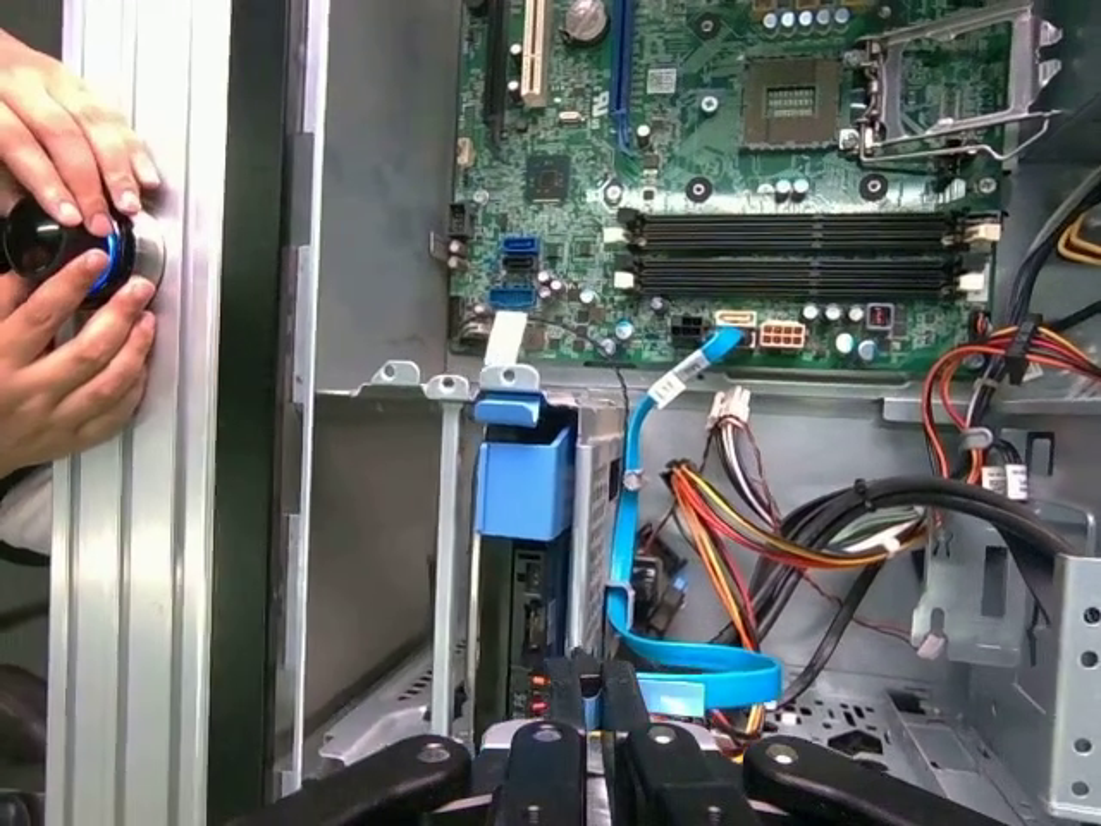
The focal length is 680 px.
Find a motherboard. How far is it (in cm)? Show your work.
Pixel: (678, 167)
Edges: (455, 188), (1003, 188)
Span in pixels = 1003 - 455 = 548 px
Physical span ≈ 24.6 cm
Depth = focal length * physical span / span in pixels = 680 * 24.6 / 548 = 30.5 cm
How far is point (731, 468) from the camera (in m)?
0.300
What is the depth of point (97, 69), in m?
0.412
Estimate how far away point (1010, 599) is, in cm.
24.9
